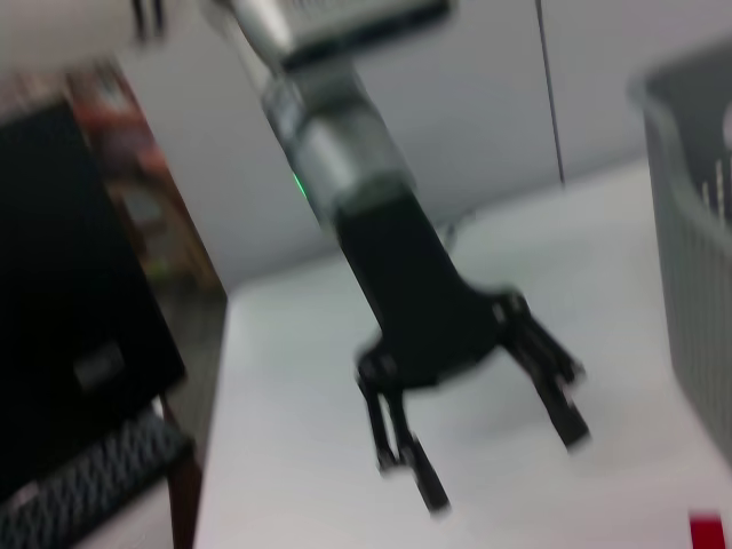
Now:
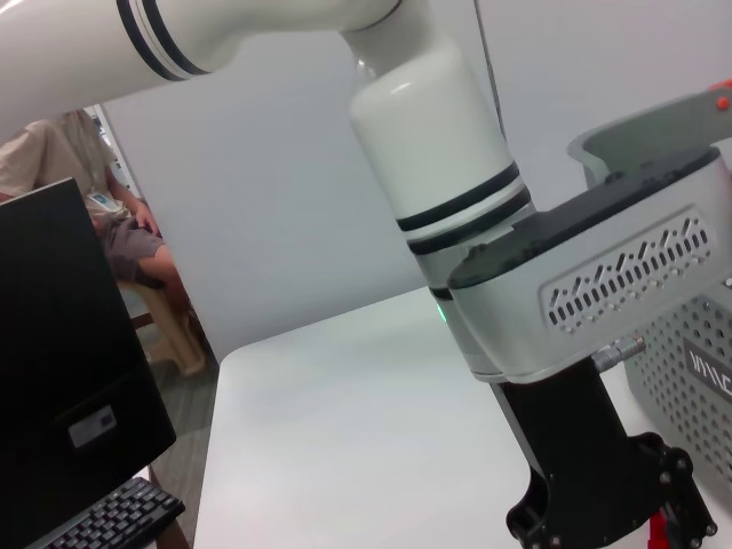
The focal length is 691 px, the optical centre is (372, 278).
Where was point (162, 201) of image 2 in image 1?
[164, 127]
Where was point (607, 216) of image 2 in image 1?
moved
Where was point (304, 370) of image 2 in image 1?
[317, 315]
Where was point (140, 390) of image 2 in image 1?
[147, 326]
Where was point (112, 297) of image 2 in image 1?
[113, 232]
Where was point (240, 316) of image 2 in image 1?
[250, 251]
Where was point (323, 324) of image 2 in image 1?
[338, 263]
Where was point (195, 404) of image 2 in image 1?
[212, 316]
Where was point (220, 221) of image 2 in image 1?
[227, 150]
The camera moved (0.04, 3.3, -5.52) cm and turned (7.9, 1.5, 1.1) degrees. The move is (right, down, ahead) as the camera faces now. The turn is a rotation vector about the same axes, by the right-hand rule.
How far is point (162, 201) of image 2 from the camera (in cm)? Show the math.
Match in image 1: (164, 127)
Lens distortion: small
With the camera's turn undone = (164, 127) rotated by (-7.9, -1.5, -1.1) degrees = (147, 228)
Disparity in y = 228 - 201 = 27 px
Pixels from centre = 228 - 278 = -50 px
Depth = (focal length * move down - pixels from centre * move ahead) / disparity = (691 * 3.3 - (-50) * (-5.52)) / 27 = (2280.3 - 276) / 27 = 2004.3 / 27 = 74.2 cm
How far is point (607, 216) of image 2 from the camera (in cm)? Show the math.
Match in image 1: it moved, so can't triangulate
Depth ~ 25.8 cm
